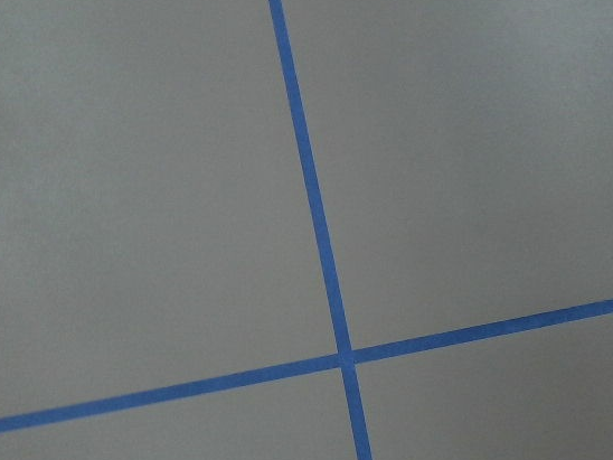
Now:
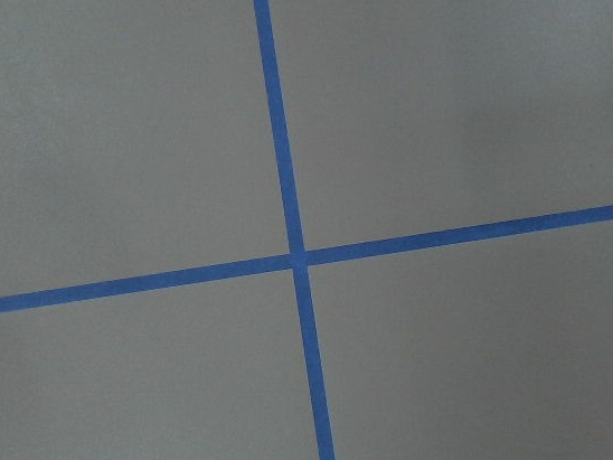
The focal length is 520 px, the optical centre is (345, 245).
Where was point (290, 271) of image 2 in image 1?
[338, 370]
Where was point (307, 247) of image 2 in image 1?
[353, 346]
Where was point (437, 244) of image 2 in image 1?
[475, 338]
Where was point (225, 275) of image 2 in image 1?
[278, 376]
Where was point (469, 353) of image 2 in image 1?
[513, 443]
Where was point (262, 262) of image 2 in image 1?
[312, 362]
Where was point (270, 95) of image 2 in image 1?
[314, 209]
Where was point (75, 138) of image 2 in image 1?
[140, 254]
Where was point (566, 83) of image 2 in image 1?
[580, 186]
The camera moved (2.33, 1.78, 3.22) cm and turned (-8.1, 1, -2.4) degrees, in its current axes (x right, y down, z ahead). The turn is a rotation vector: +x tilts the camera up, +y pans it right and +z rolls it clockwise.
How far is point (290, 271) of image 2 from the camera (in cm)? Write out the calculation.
Same point in image 1: (338, 370)
Lens distortion: small
Without the rotation = (338, 370) rotated by (8.1, -1, 2.4) degrees = (326, 294)
Disparity in x = 326 - 290 = 36 px
Pixels from centre = 326 - 345 = -19 px
Depth = (focal length × move right - pixels from centre × move ahead) / disparity = (520 × 2.33 - (-19) × 3.22) / 36 = (1211.6 - (-61.18)) / 36 = 1272.78 / 36 = 35.4 cm
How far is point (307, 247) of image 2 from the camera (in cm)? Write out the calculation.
Same point in image 1: (353, 346)
Lens distortion: small
Without the rotation = (353, 346) rotated by (8.1, -1, 2.4) degrees = (341, 271)
Disparity in x = 341 - 307 = 34 px
Pixels from centre = 341 - 345 = -4 px
Depth = (focal length × move right - pixels from centre × move ahead) / disparity = (520 × 2.33 - (-4) × 3.22) / 34 = (1211.6 - (-12.88)) / 34 = 1224.48 / 34 = 36.0 cm
